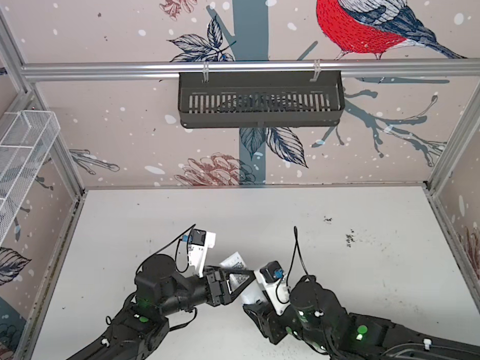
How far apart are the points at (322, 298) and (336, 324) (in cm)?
5.1
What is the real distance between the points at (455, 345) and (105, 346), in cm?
49.4
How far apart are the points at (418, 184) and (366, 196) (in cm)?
19.4
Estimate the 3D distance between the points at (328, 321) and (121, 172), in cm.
92.3
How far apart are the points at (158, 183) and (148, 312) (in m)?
0.706
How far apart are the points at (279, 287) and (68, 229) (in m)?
0.852
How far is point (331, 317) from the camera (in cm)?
57.7
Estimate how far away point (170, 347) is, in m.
0.902
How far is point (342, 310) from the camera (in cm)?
60.1
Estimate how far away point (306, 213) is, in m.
1.174
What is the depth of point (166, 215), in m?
1.200
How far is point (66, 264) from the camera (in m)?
1.076
